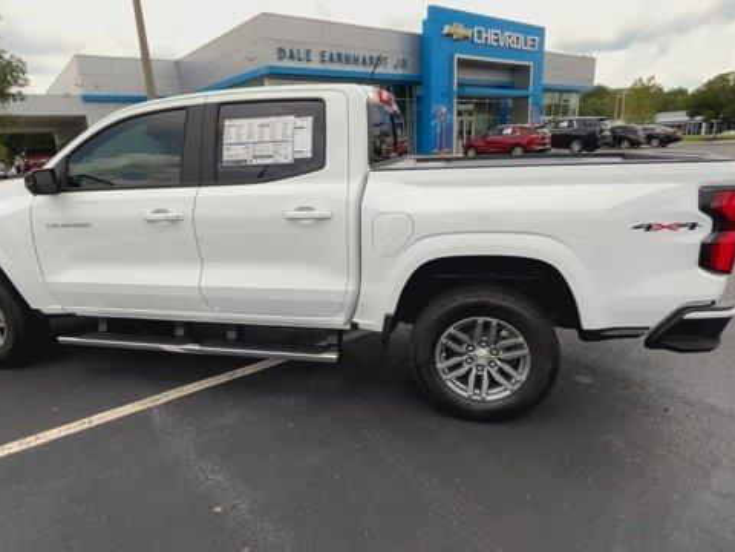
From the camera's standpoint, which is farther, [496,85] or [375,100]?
[496,85]

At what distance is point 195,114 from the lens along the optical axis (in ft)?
10.9

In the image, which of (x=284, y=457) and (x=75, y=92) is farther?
(x=75, y=92)

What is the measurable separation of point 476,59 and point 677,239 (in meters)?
31.8

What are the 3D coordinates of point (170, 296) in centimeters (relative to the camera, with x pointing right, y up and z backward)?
(-130, -14, -341)

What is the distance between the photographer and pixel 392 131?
12.6 feet

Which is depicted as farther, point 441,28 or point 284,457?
point 441,28

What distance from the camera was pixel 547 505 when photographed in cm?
245

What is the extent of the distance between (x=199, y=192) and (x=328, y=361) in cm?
133

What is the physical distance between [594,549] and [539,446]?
748mm

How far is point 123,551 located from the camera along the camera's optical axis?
2.21 meters

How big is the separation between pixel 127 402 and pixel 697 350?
3.45 m

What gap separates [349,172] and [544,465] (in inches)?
76.0

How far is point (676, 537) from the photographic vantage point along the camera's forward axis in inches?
88.4

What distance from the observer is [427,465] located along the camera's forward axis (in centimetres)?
276

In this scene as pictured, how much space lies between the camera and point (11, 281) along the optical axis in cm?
374

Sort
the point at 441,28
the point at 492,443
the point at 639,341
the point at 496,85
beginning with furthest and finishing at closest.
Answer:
the point at 496,85 > the point at 441,28 > the point at 639,341 > the point at 492,443

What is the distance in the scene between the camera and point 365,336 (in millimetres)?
4610

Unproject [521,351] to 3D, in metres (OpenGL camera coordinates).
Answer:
(0.89, -0.44, -3.04)

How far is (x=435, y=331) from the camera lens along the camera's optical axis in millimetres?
3052

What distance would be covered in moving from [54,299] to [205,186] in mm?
1510

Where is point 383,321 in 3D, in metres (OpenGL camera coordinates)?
(0.09, -0.27, -3.10)

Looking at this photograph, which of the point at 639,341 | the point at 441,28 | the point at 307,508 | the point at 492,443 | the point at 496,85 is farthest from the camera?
the point at 496,85
